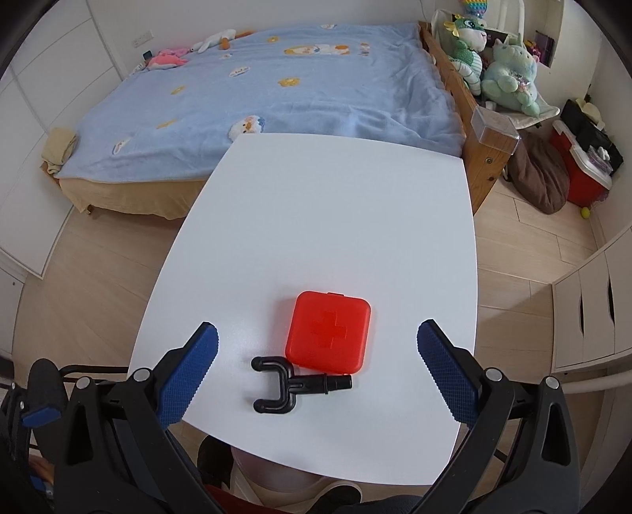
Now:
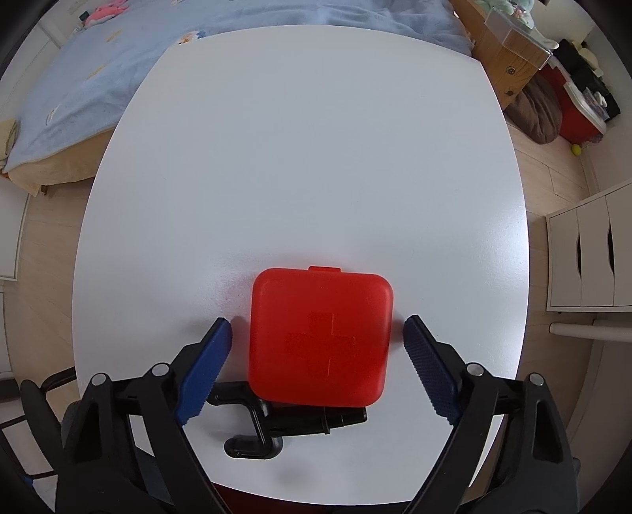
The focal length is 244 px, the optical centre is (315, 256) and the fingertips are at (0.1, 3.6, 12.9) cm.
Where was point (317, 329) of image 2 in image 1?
[326, 321]
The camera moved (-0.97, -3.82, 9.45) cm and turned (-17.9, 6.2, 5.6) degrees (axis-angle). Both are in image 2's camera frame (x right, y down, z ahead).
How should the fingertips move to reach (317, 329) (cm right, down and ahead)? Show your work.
Match in image 1: (326, 321)
Lens distortion: small
Corrected for the turn = (326, 321) rotated by (17.9, -6.2, -5.6) degrees = (302, 243)
Disparity in y = 243 - 329 = -86 px
Pixels from centre = 243 - 256 = -13 px
Depth = (focal length × move down - pixels from centre × move ahead) / disparity = (244 × (-3.82) - (-13) × 9.45) / (-86) = (-932.08 - (-122.85)) / (-86) = -809.23 / (-86) = 9.4 cm
Right of the camera = (x - centre x) × depth / focal length = (317 - 315) × 9.4 / 244 = 0.1 cm
Down from the camera = (y - centre y) × depth / focal length = (329 - 256) × 9.4 / 244 = 2.8 cm
Offset = (right, down, depth) - fingertips = (0.1, 2.8, 9.4) - (0.1, 3.6, 12.9) = (0.0, -0.8, -3.5) cm
Would the fingertips close on that exact spot? maybe
